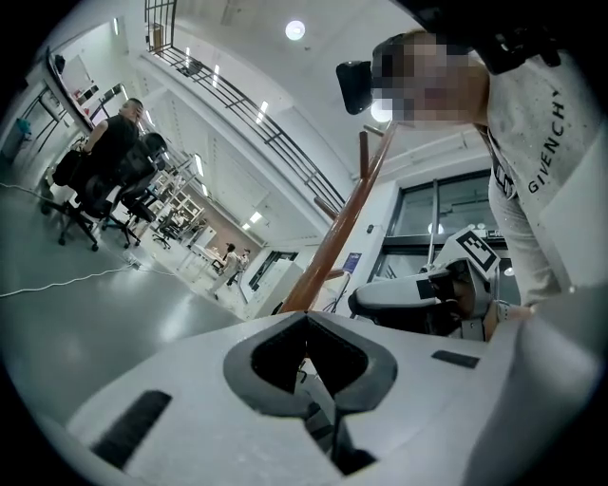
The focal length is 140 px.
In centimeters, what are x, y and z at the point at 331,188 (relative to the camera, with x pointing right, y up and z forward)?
(77.8, 158.7, 403.2)

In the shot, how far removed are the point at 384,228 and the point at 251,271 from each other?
708.4 centimetres

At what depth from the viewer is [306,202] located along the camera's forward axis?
3344 millimetres

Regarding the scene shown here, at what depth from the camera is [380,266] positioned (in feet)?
9.138

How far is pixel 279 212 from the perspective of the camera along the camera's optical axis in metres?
4.483

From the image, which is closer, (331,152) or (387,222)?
(387,222)

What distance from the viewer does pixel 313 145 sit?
3871 millimetres

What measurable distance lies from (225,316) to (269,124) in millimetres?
4785

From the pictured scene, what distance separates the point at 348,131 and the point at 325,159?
3.902 feet

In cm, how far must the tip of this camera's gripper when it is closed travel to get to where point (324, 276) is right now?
9.6

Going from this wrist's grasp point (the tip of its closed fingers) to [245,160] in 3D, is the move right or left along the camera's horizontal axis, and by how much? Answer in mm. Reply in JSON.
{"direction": "left", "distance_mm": 1290}

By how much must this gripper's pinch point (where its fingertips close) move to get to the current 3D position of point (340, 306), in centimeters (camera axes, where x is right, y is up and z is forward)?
(62.8, -108.3, 226.3)

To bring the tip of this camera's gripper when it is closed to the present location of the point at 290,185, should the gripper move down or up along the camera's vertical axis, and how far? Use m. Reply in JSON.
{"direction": "up", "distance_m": 1.349}

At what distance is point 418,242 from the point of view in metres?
2.243

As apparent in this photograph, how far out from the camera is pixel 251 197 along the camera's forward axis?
4517mm

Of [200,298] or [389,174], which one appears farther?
[389,174]

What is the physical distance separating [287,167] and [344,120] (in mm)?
2528

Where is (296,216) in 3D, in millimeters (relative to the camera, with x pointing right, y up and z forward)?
(-198, 650, 3629)

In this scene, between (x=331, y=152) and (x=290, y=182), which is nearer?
(x=290, y=182)

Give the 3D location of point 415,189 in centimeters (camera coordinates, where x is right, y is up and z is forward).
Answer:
(312.9, 149.4, 331.7)

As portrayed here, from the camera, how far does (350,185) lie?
4.597 m

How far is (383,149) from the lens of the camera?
327 mm

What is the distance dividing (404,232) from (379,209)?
0.845 m

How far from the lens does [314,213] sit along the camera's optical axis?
11.385 ft

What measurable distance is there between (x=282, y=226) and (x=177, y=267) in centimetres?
362.0
